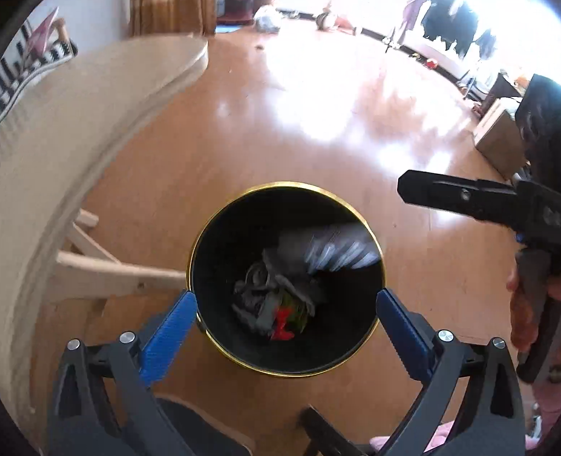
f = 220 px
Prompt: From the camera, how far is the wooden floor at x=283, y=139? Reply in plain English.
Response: The camera is 72.7 centimetres from the wooden floor at x=283, y=139.

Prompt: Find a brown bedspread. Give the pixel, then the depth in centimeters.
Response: I can't find the brown bedspread in this picture.

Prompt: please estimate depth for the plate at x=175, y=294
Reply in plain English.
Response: I can't answer that: there isn't a plate in the photo.

